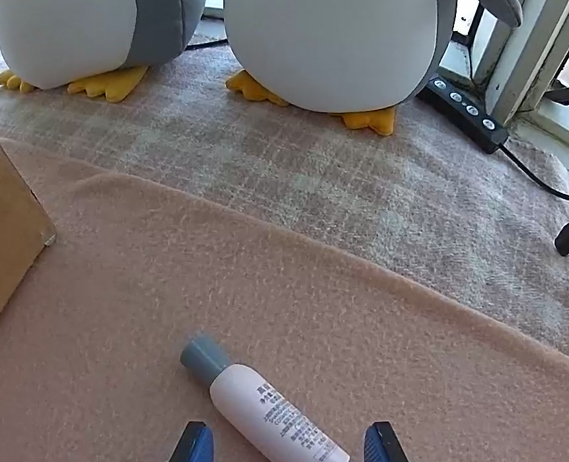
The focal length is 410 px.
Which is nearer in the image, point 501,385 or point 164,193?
point 501,385

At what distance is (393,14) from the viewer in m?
0.171

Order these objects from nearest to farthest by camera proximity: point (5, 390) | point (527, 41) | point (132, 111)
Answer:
point (5, 390), point (527, 41), point (132, 111)

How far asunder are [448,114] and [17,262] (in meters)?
0.260

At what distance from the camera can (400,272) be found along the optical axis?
0.603ft

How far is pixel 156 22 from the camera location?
225 mm

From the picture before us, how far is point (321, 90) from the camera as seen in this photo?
21.6 centimetres

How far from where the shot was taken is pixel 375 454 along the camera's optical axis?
0.311 feet

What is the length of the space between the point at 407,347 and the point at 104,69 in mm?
251

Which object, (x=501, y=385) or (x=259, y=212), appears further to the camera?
(x=259, y=212)

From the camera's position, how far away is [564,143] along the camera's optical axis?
0.247 meters

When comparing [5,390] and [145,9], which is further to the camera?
[145,9]

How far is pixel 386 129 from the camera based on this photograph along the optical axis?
23.0 cm

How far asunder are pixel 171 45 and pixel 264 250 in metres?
0.160

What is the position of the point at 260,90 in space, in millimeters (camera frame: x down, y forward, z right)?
(-88, 243, -14)

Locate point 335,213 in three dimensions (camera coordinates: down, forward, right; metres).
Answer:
(-0.009, 0.200, 0.025)

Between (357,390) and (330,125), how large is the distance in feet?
0.501

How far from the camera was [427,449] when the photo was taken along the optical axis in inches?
5.38

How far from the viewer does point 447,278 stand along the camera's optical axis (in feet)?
0.598

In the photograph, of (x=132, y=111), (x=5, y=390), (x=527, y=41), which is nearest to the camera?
(x=5, y=390)

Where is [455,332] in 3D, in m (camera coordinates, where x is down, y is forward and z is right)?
(0.042, 0.165, 0.075)

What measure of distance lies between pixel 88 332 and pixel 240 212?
8.9 cm

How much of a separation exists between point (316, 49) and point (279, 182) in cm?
7.4
